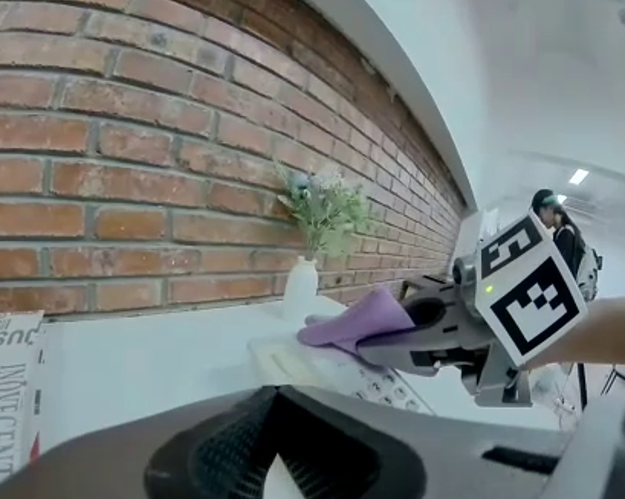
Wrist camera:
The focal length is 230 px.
Can you tell how much farther the camera is from the point at (200, 78) than from the point at (477, 302), in cm? Reply in plain English.
The extra depth of the point at (200, 78) over the point at (477, 302) is 17.3 cm.
Is the distance from the camera to the point at (303, 104) smaller than the distance from the camera to the point at (259, 110)? Answer yes or no.
No
What's the camera depth reading for the point at (153, 379), in cm? Reply in plain English.
The point at (153, 379) sits 19.8 cm from the camera.
In this picture, how far from the camera is the point at (119, 395), in cm? Reply in plain English.
The point at (119, 395) sits 15.6 cm from the camera.
